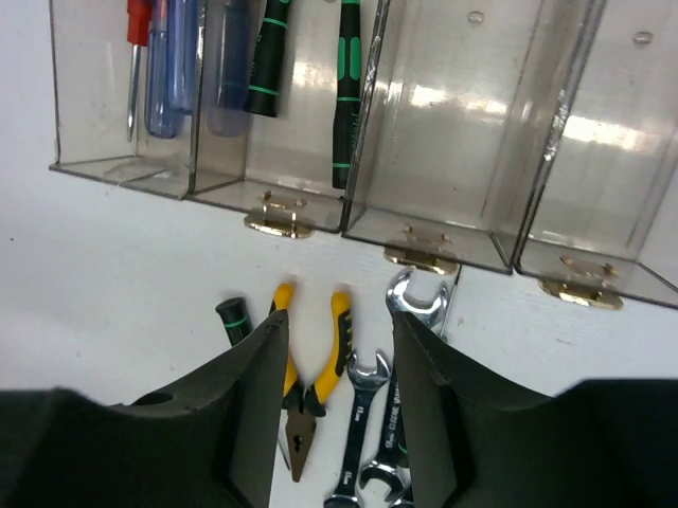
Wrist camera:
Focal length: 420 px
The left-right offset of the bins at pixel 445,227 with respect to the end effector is 6.1 cm right.
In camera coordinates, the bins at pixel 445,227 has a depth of 23.9 cm.
